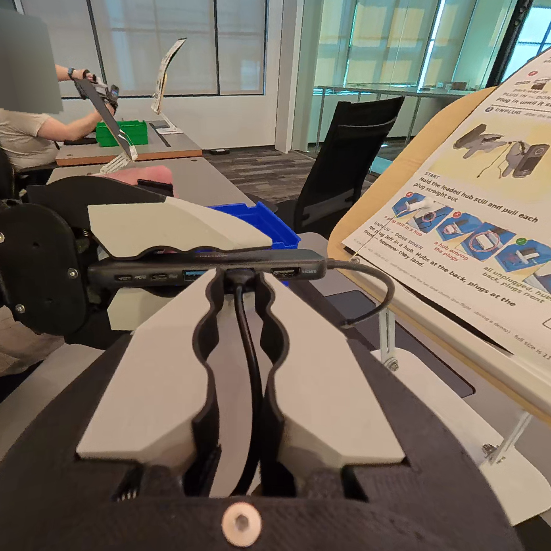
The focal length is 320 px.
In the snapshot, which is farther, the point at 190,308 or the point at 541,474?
the point at 541,474

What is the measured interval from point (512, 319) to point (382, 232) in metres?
0.15

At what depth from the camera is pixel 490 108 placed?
355mm

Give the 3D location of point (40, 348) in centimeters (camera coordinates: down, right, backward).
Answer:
(7.6, -24.2, -29.6)

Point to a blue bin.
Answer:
(254, 219)

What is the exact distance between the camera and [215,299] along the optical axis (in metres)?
0.12

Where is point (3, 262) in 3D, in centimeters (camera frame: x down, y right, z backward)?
(-0.7, -14.7, -15.8)

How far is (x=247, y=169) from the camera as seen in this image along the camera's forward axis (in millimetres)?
4389

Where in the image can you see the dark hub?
(209, 269)

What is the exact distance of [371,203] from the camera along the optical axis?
385mm

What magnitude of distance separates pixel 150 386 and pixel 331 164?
1303 mm

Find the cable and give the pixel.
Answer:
(250, 369)

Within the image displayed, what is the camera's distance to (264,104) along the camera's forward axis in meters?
5.20

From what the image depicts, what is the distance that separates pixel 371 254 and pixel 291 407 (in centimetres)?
28.6

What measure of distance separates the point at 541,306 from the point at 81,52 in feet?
17.50

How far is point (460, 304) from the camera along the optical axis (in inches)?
10.27

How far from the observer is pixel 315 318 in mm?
104

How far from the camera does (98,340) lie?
17.1 centimetres

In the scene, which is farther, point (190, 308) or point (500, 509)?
point (190, 308)

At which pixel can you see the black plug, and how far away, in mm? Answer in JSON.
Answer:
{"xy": [239, 275], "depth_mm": 144}
